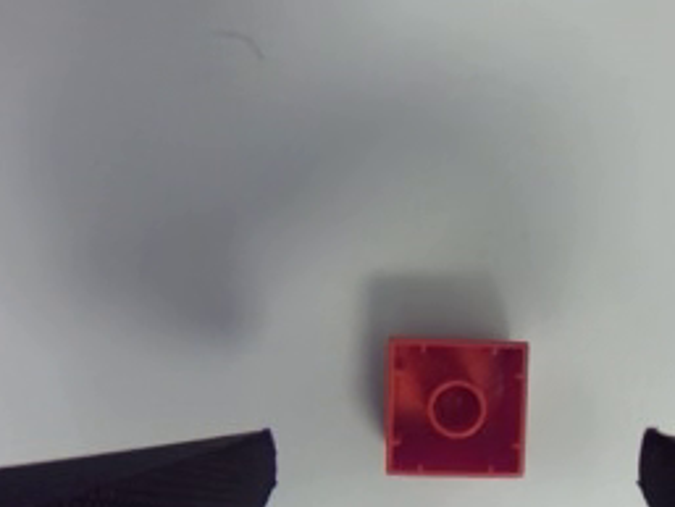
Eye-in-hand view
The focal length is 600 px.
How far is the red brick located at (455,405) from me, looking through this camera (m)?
0.134 m
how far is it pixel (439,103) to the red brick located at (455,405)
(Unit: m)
0.082 m
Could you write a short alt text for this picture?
A red toy brick lies with its hollow underside showing on a pale surface, between two dark gripper fingers.
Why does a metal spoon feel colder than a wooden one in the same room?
Metal conducts heat away from your hand faster than wood does, so it feels colder even at the same temperature.
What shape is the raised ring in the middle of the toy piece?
It is a circle.
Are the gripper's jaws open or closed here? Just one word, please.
Open
